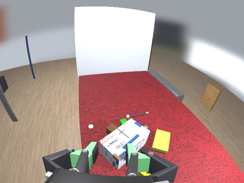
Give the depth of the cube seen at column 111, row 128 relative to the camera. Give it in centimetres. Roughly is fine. 46 cm
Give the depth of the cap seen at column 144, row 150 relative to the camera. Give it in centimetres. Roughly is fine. 40 cm
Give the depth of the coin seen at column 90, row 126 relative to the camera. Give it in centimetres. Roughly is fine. 50 cm
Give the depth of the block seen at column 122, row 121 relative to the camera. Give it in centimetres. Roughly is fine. 50 cm
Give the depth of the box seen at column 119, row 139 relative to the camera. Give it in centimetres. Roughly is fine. 35 cm
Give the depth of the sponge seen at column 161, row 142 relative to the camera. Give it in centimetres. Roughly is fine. 42 cm
